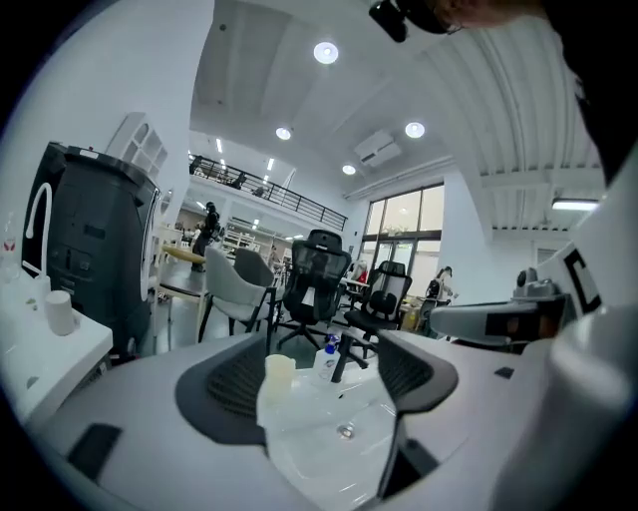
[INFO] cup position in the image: (x=280, y=374)
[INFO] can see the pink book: No.
